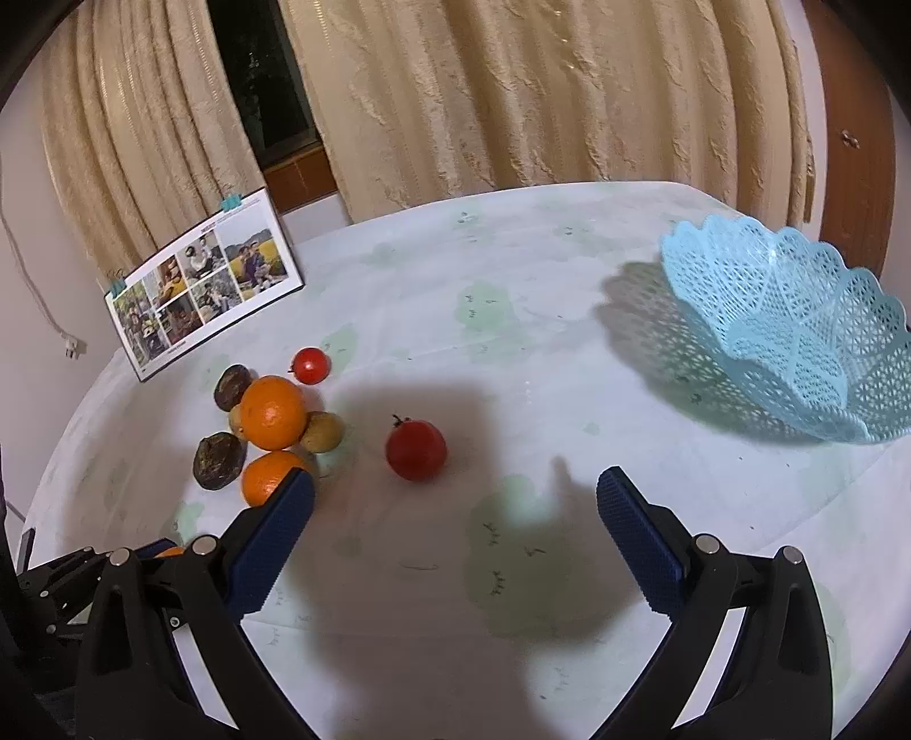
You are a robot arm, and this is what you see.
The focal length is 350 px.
**Suppose a robot drags the light blue lacy basket at pixel (745,288) a little to the left. Relative to the image, is that away from the centre or toward the centre?**
Toward the centre

**Which side of the tomato at pixel (415,445) would I tap, left or right as seen in the image, to move it closer to the large orange at pixel (273,409)?**
Right

**Splitting the image down the middle, would the left piece hold less or more of the large orange at pixel (273,409) than the right piece?**
More

